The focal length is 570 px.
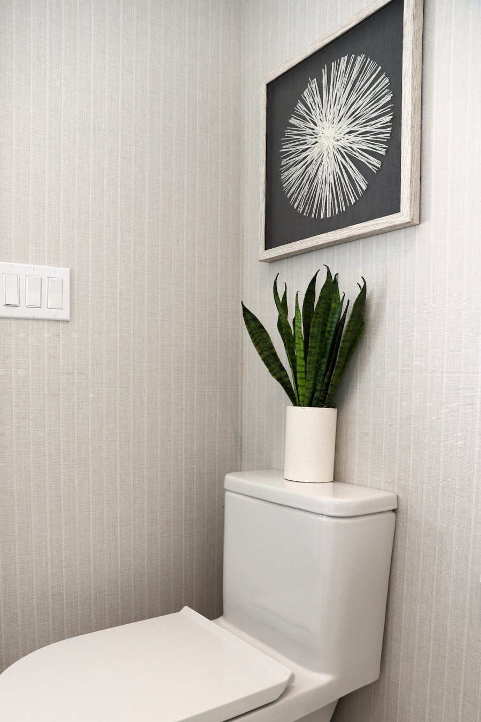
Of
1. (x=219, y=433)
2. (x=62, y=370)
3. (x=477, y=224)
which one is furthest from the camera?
(x=219, y=433)

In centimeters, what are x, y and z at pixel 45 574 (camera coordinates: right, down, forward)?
(-43, 46, 123)

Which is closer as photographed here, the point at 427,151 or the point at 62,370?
the point at 427,151

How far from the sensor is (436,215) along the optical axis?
1.03 m

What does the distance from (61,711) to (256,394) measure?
0.83 m

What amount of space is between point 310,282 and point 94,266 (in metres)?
0.50

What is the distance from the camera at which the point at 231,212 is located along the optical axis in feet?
4.98

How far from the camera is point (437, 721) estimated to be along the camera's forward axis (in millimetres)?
1003

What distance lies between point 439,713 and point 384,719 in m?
0.14

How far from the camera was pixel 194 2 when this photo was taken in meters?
1.45

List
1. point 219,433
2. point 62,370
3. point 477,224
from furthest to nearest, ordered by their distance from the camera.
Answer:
1. point 219,433
2. point 62,370
3. point 477,224

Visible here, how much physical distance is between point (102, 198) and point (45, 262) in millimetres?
208

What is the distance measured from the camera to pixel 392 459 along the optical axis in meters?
1.11

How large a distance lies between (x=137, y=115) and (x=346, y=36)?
1.67 ft

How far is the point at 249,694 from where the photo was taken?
89cm

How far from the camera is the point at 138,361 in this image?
4.44 ft

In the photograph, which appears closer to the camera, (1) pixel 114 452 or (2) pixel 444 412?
(2) pixel 444 412

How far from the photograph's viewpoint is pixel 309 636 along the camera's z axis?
3.39ft

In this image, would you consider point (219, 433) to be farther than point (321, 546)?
Yes

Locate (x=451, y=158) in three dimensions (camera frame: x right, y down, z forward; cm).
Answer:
(38, -36, 101)

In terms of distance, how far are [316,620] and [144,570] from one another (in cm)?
51

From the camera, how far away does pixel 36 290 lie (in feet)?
3.98

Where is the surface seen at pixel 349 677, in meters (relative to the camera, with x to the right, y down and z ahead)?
(0.20, 0.58, 1.04)
